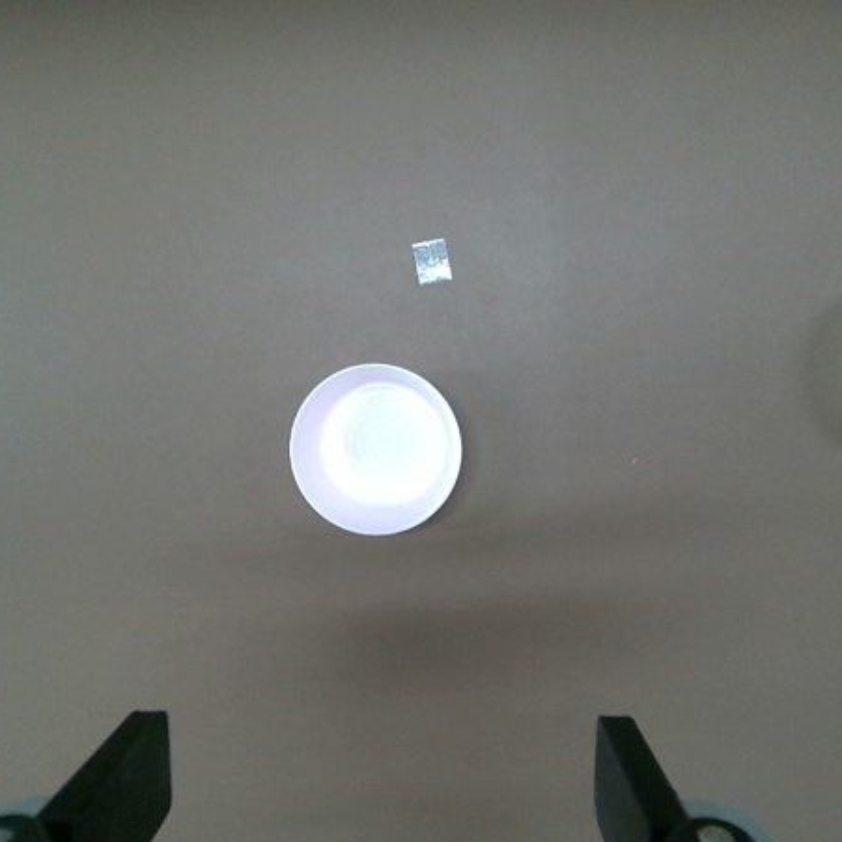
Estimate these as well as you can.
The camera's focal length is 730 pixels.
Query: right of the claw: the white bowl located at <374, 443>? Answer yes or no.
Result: No.
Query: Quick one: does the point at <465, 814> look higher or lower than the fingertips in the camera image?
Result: The point at <465, 814> is lower in the camera image.
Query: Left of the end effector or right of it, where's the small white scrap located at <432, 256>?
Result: Right.
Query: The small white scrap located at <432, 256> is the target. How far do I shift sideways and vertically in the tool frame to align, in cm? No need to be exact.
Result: Right: 1 centimeter, up: 18 centimeters.
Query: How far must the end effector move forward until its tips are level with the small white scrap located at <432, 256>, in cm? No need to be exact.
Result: 38 centimeters.
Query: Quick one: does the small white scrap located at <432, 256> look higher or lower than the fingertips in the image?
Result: In the image, the small white scrap located at <432, 256> appears higher than the fingertips.
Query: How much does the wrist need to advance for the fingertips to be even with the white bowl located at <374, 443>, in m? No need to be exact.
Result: 0.39 meters.
